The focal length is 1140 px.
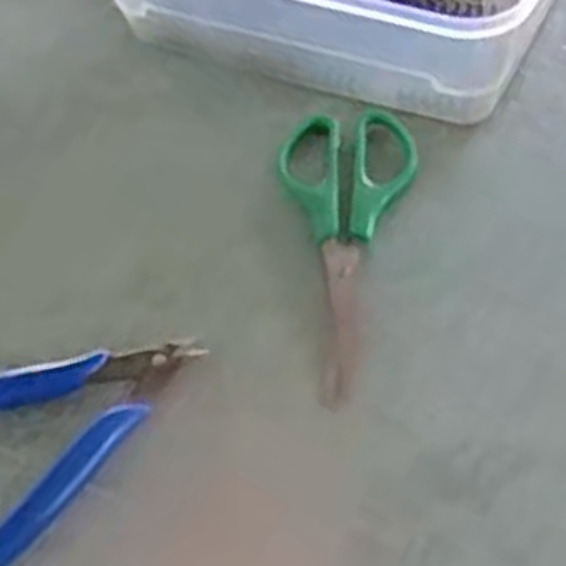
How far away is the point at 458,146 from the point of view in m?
0.513

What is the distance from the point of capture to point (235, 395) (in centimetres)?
44.4

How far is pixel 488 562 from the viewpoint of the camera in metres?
0.392

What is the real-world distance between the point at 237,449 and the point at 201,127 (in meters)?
0.182

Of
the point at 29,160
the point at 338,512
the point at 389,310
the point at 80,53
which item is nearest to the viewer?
the point at 338,512

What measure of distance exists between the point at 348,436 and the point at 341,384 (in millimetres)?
23

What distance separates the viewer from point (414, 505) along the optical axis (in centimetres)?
40.8

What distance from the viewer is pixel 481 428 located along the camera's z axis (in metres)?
0.423

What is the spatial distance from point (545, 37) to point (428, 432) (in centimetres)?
23.6

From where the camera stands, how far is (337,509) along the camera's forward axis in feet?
1.340

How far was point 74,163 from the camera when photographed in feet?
1.776

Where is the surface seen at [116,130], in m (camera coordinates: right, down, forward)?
(-0.081, -0.074, 0.555)

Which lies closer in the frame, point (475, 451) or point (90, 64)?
point (475, 451)

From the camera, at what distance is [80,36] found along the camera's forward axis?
607mm

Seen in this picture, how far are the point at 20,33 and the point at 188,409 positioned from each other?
0.272 metres

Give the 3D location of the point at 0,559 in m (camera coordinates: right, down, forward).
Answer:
(-0.097, 0.095, 0.415)

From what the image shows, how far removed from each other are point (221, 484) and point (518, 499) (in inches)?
4.17

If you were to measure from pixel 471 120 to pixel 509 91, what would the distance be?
2.5 cm

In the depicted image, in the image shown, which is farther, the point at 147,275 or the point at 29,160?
the point at 29,160

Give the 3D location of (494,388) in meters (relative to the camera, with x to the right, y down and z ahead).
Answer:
(0.080, 0.040, 0.432)

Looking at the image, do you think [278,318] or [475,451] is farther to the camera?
[278,318]

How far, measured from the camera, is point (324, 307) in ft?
1.528

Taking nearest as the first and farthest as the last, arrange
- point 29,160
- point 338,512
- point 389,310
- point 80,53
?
point 338,512, point 389,310, point 29,160, point 80,53
